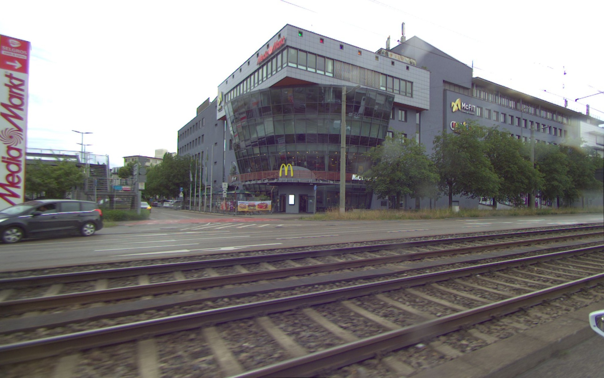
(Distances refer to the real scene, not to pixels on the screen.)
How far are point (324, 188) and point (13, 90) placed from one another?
102 ft

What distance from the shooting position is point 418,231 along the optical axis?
13179 millimetres

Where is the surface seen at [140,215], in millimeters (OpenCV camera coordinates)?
(-13090, 1864, 24782)

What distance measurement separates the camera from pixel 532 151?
42.5 m

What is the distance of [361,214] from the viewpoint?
2628 cm

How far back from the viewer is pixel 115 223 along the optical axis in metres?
20.4

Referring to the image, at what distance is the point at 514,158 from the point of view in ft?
121

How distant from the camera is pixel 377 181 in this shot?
2904cm

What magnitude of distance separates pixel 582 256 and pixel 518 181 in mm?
33011

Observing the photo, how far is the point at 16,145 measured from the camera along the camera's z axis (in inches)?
651

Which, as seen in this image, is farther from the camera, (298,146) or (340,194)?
(298,146)

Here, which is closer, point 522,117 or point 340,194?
point 340,194

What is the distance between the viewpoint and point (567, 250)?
28.0ft

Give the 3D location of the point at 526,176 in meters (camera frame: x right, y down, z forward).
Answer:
(25.99, -1.65, 36.17)

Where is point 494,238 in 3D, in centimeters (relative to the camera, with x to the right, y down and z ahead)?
(702, 166, 1140)

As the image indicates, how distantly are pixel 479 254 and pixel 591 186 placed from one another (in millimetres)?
52850

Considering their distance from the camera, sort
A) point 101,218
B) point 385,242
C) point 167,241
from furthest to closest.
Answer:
1. point 101,218
2. point 167,241
3. point 385,242

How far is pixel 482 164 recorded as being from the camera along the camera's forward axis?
33.3 metres

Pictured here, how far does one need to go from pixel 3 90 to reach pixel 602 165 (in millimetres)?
69525

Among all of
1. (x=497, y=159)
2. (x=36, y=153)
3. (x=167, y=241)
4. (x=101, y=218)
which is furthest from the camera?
(x=497, y=159)

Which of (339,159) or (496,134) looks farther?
(496,134)

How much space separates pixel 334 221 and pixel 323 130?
66.6 feet

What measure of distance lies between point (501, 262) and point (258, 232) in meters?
9.27
